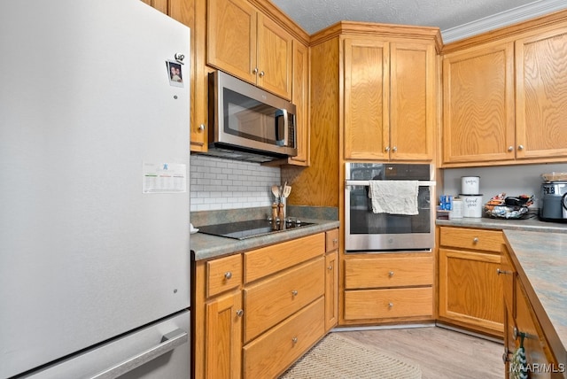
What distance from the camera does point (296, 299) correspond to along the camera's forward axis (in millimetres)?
1655

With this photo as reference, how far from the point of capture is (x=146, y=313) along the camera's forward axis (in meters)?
0.89

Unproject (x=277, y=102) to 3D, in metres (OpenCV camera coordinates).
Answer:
(-0.04, -0.62, 1.89)

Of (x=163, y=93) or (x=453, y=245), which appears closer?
(x=163, y=93)

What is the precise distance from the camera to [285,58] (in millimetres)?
2041

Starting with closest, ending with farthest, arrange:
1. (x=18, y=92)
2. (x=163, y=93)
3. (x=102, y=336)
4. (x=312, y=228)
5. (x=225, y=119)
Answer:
(x=18, y=92) < (x=102, y=336) < (x=163, y=93) < (x=225, y=119) < (x=312, y=228)

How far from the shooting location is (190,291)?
1053mm

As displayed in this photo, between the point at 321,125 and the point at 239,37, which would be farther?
the point at 321,125

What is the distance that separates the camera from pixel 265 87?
6.10ft

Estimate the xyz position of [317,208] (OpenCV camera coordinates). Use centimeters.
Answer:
(29, 16, 226)

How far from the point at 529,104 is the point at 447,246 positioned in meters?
1.28

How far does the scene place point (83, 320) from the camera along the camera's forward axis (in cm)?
74

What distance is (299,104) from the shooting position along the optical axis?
2193mm

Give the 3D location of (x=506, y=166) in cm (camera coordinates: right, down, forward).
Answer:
(199, -21, 238)

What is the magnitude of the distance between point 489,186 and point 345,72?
1703 mm

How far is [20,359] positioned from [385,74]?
251cm

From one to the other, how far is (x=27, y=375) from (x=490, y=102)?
3.07m

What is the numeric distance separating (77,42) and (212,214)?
4.27ft

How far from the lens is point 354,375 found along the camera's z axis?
163 cm

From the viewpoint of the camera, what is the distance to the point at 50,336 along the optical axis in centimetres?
69

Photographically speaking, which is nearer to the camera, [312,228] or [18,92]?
[18,92]

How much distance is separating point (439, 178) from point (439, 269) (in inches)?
32.6

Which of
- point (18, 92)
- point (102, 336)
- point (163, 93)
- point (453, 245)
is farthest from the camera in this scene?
point (453, 245)
